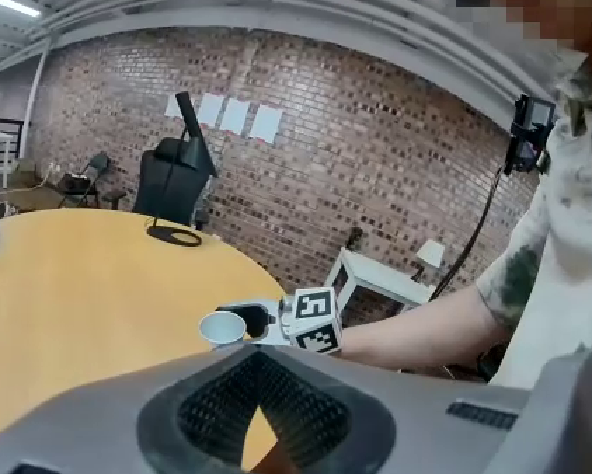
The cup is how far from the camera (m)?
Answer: 0.330 meters
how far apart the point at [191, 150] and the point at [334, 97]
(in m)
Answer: 1.390 meters
